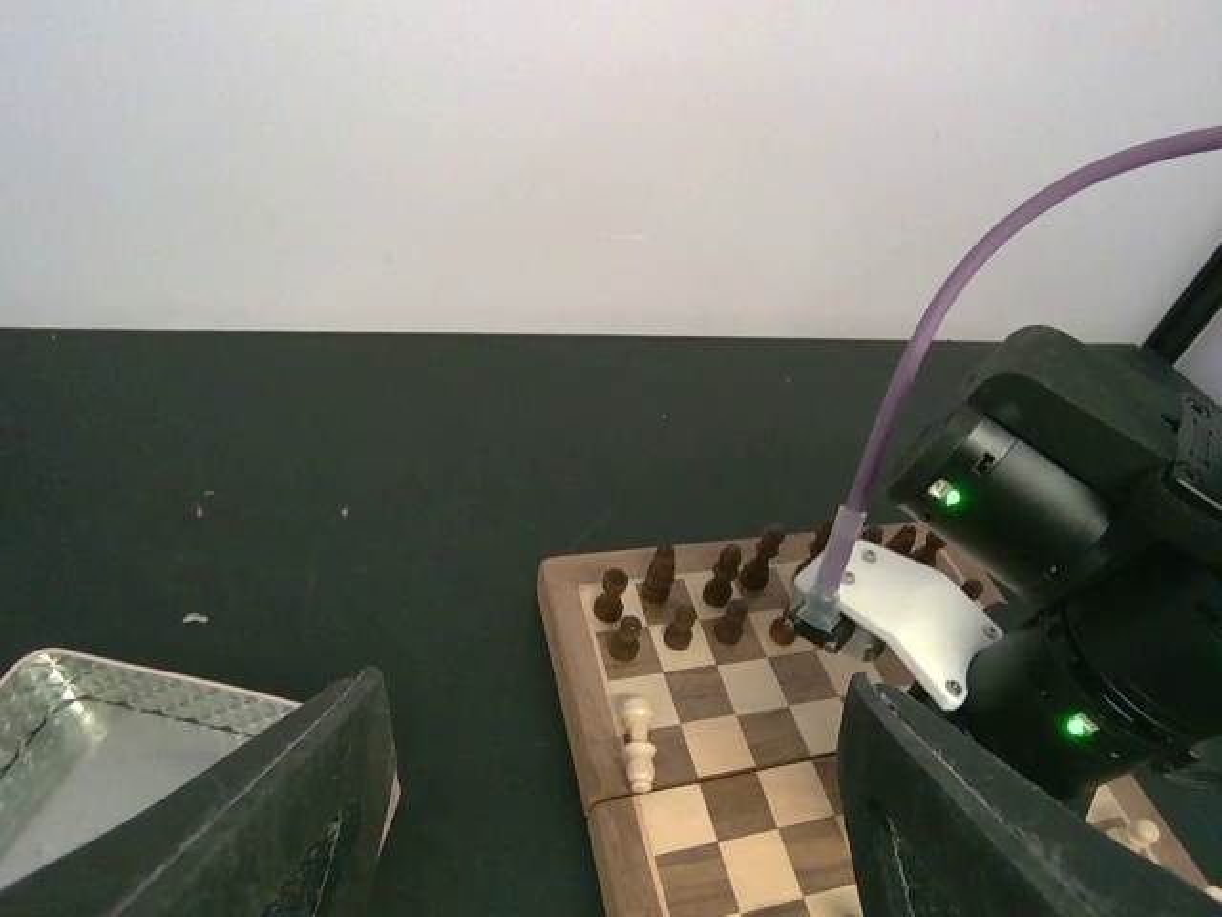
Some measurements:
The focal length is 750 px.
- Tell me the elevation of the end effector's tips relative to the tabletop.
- 281 millimeters
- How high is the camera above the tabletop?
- 369 millimeters
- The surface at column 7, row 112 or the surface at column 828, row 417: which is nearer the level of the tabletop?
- the surface at column 828, row 417
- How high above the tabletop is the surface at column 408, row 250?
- 60 millimeters
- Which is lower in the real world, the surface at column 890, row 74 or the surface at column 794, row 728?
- the surface at column 794, row 728
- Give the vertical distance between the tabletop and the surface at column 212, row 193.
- 101 millimeters
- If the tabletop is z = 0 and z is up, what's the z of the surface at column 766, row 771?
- 24 millimeters
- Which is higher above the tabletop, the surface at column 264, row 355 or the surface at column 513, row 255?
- the surface at column 513, row 255
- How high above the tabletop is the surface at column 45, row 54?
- 186 millimeters
